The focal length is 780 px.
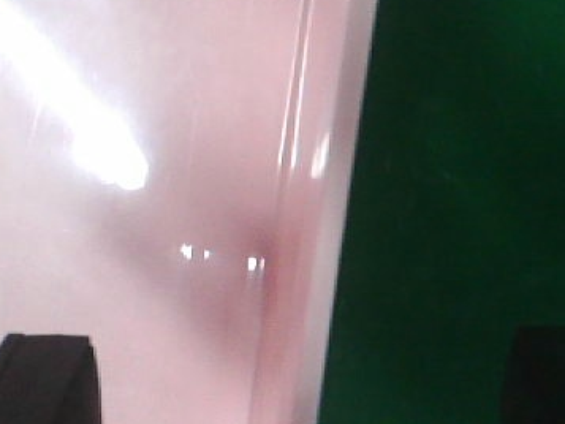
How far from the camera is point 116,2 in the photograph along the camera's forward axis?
0.725 ft

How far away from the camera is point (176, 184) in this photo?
0.734 ft

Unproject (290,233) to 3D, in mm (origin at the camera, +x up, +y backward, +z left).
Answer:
(-6, -222, -2)

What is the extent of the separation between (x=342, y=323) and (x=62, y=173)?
0.091 metres

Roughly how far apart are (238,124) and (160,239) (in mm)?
40

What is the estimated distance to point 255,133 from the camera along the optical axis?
224mm

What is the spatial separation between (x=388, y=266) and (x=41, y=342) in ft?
0.447

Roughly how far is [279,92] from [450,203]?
0.193 feet

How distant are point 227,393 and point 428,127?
9.6 cm

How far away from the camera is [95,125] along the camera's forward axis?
8.75 inches

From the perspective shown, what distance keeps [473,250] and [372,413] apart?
2.22 inches

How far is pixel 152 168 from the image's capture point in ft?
0.733

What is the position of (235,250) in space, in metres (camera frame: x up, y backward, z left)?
(-0.011, -0.225, 0.014)

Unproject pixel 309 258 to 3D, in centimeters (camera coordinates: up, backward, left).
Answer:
(-1.3, -21.2, -0.7)

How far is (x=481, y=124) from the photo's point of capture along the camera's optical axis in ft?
0.732

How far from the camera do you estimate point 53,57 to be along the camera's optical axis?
22.1 centimetres

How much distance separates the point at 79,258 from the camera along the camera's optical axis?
0.738ft

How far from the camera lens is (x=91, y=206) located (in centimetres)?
22.4
